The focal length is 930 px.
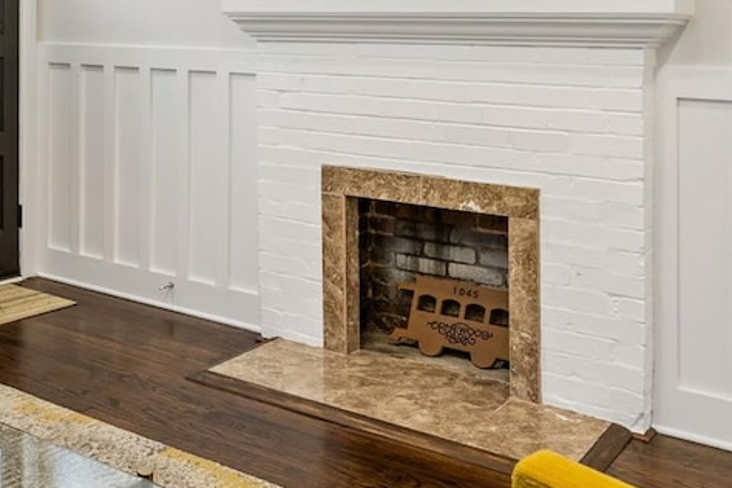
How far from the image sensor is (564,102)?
2.95 meters

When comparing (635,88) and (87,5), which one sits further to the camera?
(87,5)

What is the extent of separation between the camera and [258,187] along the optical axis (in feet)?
12.5

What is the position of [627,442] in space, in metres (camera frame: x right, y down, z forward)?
(0.83, 0.63, 2.89)

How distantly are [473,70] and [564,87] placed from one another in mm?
336

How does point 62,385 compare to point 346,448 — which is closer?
point 346,448

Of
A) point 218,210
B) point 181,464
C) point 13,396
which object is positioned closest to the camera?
point 181,464

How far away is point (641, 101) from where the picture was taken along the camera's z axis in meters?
2.81

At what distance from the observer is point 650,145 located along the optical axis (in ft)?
9.42

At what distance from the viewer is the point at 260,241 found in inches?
151

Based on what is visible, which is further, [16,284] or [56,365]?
[16,284]

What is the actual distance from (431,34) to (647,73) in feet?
2.48

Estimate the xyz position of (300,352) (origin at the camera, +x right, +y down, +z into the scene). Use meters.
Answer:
(-0.26, 0.43, 3.65)

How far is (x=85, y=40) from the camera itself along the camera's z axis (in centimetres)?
455

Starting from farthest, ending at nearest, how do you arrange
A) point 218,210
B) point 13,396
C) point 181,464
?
point 218,210
point 13,396
point 181,464

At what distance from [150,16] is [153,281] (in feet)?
3.99

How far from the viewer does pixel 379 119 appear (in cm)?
338

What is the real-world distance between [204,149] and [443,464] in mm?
1977

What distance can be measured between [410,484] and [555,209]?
1.02 m

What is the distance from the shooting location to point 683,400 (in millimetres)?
2925

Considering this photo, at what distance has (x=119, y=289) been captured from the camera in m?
4.56

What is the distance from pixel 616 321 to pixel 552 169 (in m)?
0.54

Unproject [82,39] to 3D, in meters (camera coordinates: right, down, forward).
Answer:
(-1.37, -0.99, 4.56)
